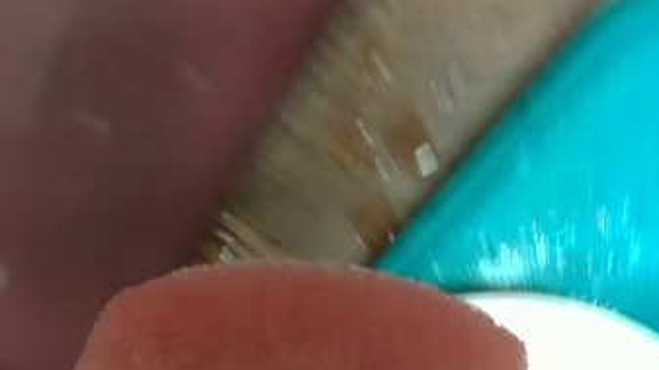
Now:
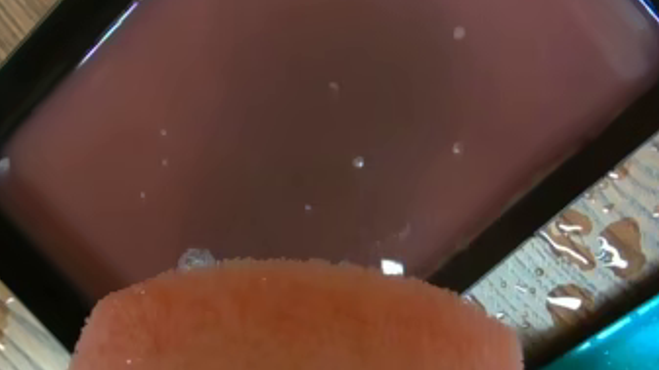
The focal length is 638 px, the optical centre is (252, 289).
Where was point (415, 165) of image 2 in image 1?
[161, 116]
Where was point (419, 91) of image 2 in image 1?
[142, 36]
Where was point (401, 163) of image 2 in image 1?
[147, 117]
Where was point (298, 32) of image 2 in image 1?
[5, 9]
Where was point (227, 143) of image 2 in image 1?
out of view
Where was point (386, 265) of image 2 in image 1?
hidden
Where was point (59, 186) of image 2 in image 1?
out of view
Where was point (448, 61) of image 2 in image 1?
out of view
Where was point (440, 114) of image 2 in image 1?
[171, 55]
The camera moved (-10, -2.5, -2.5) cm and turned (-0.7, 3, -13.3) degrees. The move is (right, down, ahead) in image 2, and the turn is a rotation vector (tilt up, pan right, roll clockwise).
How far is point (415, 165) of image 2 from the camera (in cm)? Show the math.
Match in image 1: (161, 116)
Lens distortion: small
With the camera's turn undone = (161, 116) rotated by (0.7, -3, 13.3) degrees = (170, 86)
Disparity in x = 170 - 415 = -245 px
Pixels from centre = 170 - 252 = -82 px
Depth = (focal length * move right - pixels from centre * move ahead) / disparity = (638 * (-10) - (-82) * (-2.5)) / (-245) = (-6380 - 205) / (-245) = -6585 / (-245) = 26.9 cm
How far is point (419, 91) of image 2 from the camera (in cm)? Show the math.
Match in image 1: (142, 36)
Lens distortion: small
With the camera's turn undone = (142, 36) rotated by (0.7, -3, 13.3) degrees = (170, 2)
Disparity in x = 170 - 419 = -249 px
Pixels from centre = 170 - 252 = -82 px
Depth = (focal length * move right - pixels from centre * move ahead) / disparity = (638 * (-10) - (-82) * (-2.5)) / (-249) = (-6380 - 205) / (-249) = -6585 / (-249) = 26.4 cm
